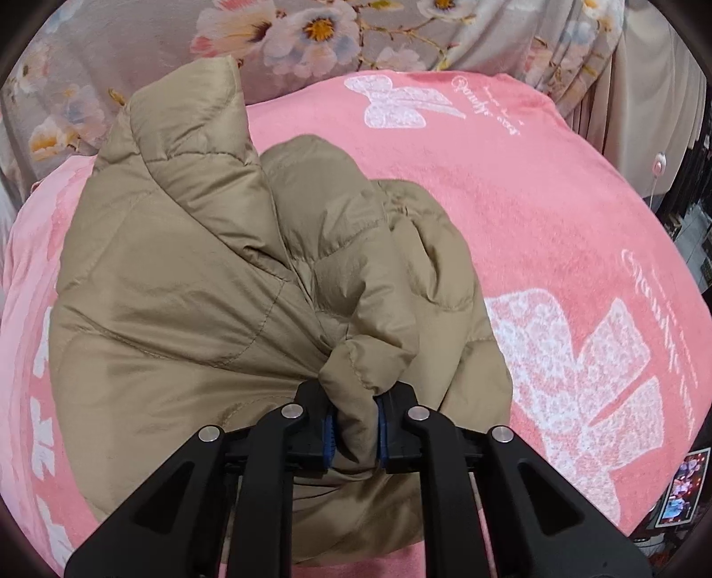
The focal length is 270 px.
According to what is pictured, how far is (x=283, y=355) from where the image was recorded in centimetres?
13.6

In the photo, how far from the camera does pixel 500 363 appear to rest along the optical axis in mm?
148

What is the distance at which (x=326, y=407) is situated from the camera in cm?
8.6

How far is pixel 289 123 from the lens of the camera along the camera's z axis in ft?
1.28

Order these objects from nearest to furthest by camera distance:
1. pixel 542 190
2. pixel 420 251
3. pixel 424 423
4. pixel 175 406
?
pixel 424 423, pixel 175 406, pixel 420 251, pixel 542 190

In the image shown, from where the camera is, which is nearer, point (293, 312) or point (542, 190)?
point (293, 312)

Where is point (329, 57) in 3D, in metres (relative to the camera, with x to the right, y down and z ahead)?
(-0.060, -0.520, 0.450)

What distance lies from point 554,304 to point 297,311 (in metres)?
0.23

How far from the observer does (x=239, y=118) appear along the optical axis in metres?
0.14

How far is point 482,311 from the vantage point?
167 mm

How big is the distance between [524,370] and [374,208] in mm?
165

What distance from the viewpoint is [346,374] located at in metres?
0.09

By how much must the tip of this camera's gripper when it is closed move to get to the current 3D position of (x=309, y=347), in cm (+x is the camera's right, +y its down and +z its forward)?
(-2.3, -0.5, 0.3)

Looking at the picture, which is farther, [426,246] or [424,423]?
[426,246]

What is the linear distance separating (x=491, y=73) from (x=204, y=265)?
814 mm

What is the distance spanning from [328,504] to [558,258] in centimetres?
30.1

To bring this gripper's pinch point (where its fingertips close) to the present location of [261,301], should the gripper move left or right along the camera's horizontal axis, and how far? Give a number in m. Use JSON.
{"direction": "left", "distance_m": 0.048}

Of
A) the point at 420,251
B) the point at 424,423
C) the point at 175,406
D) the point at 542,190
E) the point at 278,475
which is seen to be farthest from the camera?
the point at 542,190

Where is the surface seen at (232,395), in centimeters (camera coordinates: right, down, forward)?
(-6.4, 5.6, 12.5)

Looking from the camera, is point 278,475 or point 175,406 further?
point 175,406

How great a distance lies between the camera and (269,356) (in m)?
0.13

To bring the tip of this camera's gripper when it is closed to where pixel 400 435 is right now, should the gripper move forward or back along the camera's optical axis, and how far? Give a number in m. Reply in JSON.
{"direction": "back", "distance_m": 0.057}

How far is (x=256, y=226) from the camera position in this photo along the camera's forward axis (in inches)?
5.51

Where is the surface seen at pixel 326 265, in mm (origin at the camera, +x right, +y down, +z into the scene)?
(-15, -12, 136)

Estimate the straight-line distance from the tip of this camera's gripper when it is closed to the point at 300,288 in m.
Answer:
0.05

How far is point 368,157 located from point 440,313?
0.26m

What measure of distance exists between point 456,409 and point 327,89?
2.050 feet
